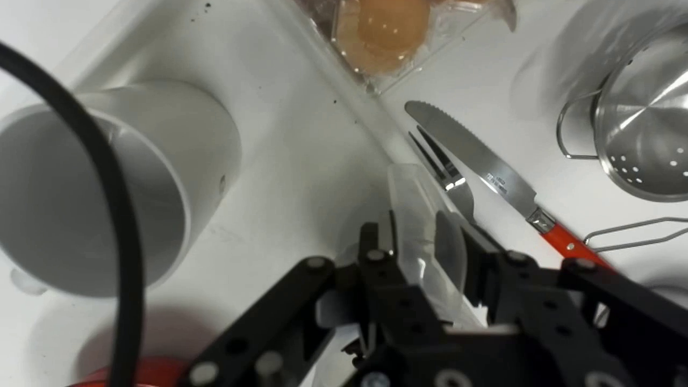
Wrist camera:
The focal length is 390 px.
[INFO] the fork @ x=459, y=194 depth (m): 0.249
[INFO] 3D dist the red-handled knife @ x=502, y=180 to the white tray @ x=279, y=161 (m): 0.141
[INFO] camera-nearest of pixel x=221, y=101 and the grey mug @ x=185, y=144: grey mug @ x=185, y=144
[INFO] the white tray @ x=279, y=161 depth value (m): 0.244
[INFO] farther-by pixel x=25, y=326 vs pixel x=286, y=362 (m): 0.184
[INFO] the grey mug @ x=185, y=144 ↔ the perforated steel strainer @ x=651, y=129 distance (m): 0.243
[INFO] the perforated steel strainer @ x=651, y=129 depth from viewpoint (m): 0.219
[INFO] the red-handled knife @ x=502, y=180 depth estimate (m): 0.249
